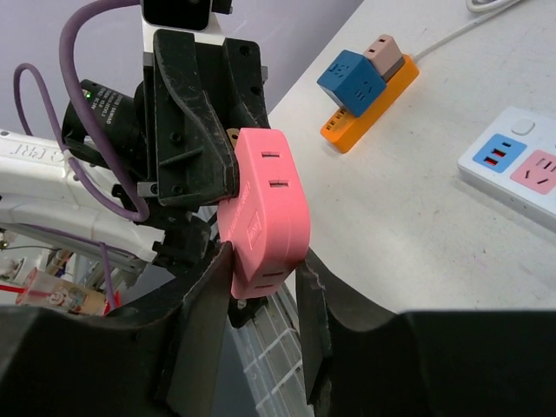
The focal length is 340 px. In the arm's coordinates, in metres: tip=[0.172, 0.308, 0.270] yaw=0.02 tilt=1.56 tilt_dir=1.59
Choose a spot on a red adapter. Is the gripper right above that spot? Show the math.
Red adapter: at (265, 221)
Spot straight below the gripper: (263, 251)
Offset right in the image ≈ 0.027 m
Offset up in the image ≈ -0.013 m, after correcting for the viewing angle (in raw pixels, the point is above the landing spot)
Image right, in the arm's axes = (cos(yaw), sin(yaw)) = (cos(0.02), sin(0.02)) = (1.000, 0.020)
Image up, in the arm's axes = (-sin(yaw), cos(yaw)) = (-0.020, 1.000)
Move = offset right · image right + offset up · image up = 0.027 · (1.000, 0.020) + (-0.013) · (-0.020, 1.000) = (0.027, -0.012) m
Target = tip + move = (0.172, 0.308) + (0.027, -0.012) = (0.199, 0.296) m
Distance to move = √(0.027² + (-0.012)²) = 0.030 m
Lined up (within 0.02 m)? 0.030 ≥ 0.02, so no
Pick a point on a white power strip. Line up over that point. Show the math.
White power strip: at (510, 162)
Spot straight below the gripper: (263, 251)
Offset right in the image ≈ 0.108 m
Offset up in the image ≈ 0.153 m
Image right, in the arm's axes = (cos(yaw), sin(yaw)) = (cos(0.02), sin(0.02)) = (1.000, 0.020)
Image up, in the arm's axes = (-sin(yaw), cos(yaw)) = (-0.020, 1.000)
Move = offset right · image right + offset up · image up = 0.108 · (1.000, 0.020) + 0.153 · (-0.020, 1.000) = (0.105, 0.155) m
Target = tip + move = (0.172, 0.308) + (0.105, 0.155) = (0.277, 0.463) m
Distance to move = √(0.105² + 0.155²) = 0.187 m
Lined up before moving (within 0.02 m)? 0.187 ≥ 0.02, so no
